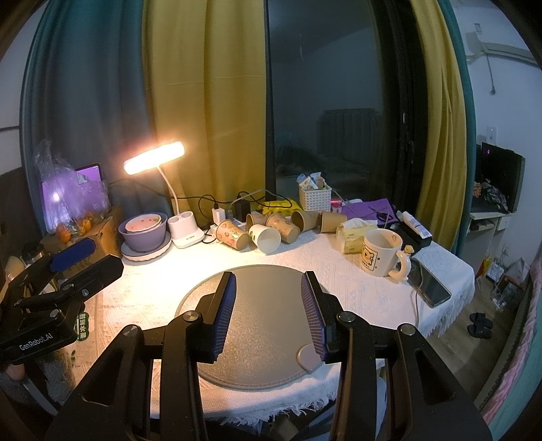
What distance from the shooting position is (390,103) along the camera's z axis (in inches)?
36.19

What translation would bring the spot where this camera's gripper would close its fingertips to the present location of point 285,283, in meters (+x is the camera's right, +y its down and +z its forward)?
(0.037, 0.099, 0.320)

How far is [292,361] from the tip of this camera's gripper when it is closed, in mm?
235

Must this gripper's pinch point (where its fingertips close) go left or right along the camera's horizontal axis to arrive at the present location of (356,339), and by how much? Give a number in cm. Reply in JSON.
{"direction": "right", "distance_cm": 3.2}

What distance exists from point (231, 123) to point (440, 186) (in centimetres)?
106.3

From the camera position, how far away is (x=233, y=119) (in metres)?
0.567

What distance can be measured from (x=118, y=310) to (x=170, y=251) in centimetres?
26.6

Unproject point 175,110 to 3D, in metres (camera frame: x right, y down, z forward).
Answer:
(-0.272, -0.331, 0.513)

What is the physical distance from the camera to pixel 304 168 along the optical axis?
0.903m

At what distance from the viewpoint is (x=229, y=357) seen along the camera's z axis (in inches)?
11.17

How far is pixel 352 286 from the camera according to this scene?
1.386ft

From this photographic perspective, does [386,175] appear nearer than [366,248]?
No

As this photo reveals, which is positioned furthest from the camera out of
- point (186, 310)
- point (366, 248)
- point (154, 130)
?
point (154, 130)

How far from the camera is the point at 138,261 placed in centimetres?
52.6

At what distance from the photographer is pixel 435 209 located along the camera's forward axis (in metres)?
0.865

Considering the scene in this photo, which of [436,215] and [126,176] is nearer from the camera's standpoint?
[126,176]

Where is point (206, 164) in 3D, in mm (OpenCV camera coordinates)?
(-199, -187, 638)

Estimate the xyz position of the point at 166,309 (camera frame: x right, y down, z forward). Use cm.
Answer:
(-21.3, 18.3, 37.6)

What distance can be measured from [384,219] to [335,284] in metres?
0.339

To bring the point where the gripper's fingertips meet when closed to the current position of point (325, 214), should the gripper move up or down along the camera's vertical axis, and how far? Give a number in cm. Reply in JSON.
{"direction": "up", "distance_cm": 5.9}

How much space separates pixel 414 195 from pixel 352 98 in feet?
2.129

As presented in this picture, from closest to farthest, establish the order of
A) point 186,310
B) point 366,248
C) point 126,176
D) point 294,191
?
point 186,310 < point 366,248 < point 126,176 < point 294,191

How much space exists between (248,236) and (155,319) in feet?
1.120

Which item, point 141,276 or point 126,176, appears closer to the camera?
point 141,276

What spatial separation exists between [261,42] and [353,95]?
24.69 inches

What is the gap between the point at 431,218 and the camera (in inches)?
35.97

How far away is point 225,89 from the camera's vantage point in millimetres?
512
